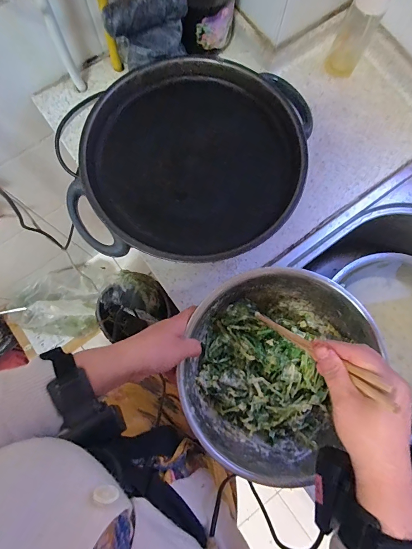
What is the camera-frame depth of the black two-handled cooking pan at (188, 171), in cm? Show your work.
Edges: (79, 159), (308, 159)
Actual span across the line of sight ≈ 36.9 cm
Span in pixels = 308 - 79 = 229 px
Focal length ≈ 320 px
Distance = focal length * actual span / span in pixels = 320 * 36.9 / 229 = 51.6 cm
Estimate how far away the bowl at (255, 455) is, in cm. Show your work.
Edges: (323, 276), (216, 460)
Actual span across the line of sight ≈ 28.7 cm
Span in pixels = sqrt((323 - 216)^2 + (460 - 276)^2) = 213 px
Distance = focal length * actual span / span in pixels = 320 * 28.7 / 213 = 43.1 cm
